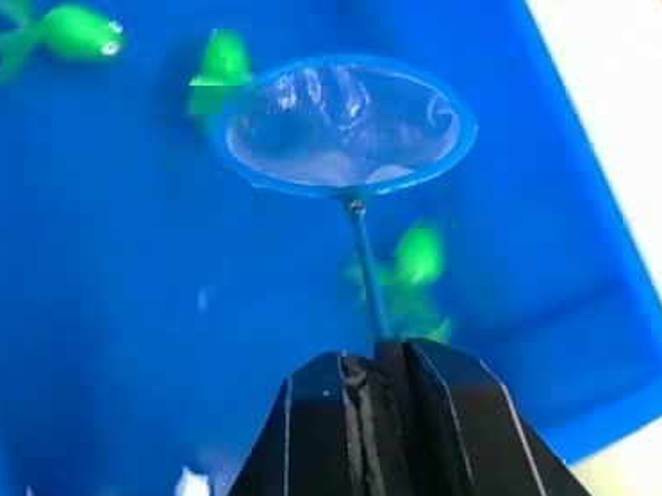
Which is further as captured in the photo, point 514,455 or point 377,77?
point 377,77

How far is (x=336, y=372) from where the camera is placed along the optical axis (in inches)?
3.16

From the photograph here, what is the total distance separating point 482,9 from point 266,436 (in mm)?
189

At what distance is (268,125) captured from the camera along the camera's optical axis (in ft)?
0.663

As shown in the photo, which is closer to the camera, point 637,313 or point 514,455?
point 514,455

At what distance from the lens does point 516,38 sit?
21.8 cm

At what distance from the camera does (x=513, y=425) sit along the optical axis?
68mm

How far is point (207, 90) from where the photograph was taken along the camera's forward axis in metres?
0.220

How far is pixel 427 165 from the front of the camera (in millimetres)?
199

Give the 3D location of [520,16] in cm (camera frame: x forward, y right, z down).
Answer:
(21.7, 5.7, -6.9)

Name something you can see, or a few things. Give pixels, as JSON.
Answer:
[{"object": "net", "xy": [343, 125]}]

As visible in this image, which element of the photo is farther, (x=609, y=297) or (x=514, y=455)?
(x=609, y=297)

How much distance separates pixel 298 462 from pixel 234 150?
14.4 centimetres

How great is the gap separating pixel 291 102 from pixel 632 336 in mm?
118

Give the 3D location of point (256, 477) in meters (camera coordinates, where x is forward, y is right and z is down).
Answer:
(0.065, -0.007, 0.022)

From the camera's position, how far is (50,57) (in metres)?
0.205

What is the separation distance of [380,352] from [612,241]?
136 millimetres

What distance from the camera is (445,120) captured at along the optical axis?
20.4 centimetres
